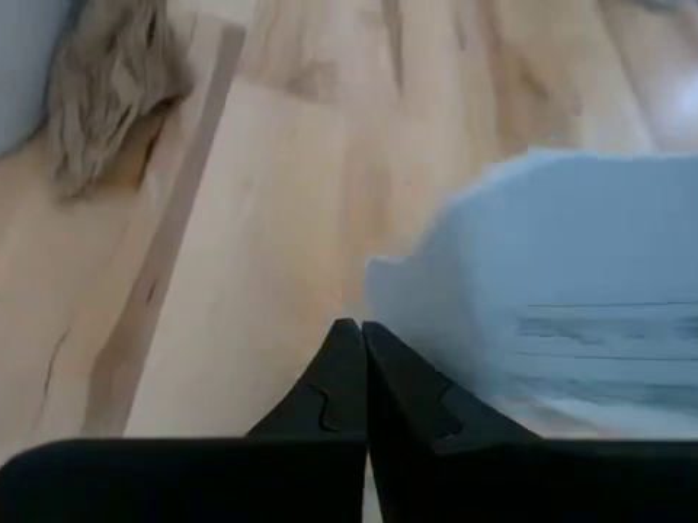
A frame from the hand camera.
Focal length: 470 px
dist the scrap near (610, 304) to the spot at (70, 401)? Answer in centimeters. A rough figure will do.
13
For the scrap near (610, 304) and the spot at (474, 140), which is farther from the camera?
spot at (474, 140)
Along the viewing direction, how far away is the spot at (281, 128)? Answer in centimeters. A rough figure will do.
17
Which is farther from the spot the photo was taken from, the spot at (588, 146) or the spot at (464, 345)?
spot at (588, 146)
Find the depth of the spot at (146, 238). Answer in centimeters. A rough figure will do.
13
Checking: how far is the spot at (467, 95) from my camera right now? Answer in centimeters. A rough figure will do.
23
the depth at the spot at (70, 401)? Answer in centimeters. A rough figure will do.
10
